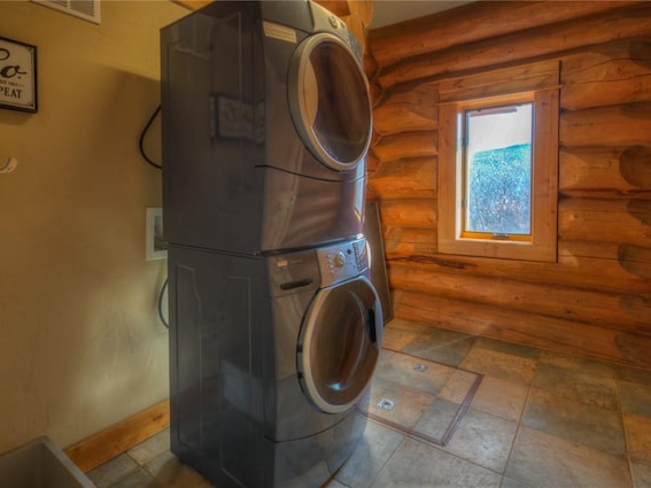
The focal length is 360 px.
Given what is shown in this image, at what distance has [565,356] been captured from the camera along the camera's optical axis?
2416mm

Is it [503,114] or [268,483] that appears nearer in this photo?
[268,483]

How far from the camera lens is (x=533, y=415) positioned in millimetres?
1762

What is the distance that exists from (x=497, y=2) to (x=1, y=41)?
2683 mm

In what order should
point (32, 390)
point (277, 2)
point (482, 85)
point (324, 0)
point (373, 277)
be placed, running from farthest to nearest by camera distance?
1. point (373, 277)
2. point (482, 85)
3. point (324, 0)
4. point (32, 390)
5. point (277, 2)

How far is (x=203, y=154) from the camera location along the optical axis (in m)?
1.24

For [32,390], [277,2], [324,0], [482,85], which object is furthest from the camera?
[482,85]

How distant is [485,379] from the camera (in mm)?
2119

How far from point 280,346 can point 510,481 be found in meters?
1.05

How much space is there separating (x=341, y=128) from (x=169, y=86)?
67cm

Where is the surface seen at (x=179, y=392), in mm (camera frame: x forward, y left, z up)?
(1417, 572, -582)

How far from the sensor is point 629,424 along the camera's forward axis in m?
1.68

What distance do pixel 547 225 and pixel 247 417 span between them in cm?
224

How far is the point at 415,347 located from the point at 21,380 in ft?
7.11

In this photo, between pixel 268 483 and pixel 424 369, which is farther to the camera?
pixel 424 369

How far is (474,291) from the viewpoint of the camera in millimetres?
2768

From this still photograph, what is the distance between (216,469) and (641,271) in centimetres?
259

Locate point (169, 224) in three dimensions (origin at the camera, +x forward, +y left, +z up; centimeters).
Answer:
(142, 61, 8)

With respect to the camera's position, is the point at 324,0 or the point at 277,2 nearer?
the point at 277,2

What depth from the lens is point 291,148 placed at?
3.55ft

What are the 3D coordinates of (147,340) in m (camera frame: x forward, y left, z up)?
(1.58, 0.78, -0.42)

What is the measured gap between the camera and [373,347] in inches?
58.5

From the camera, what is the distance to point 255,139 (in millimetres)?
1056
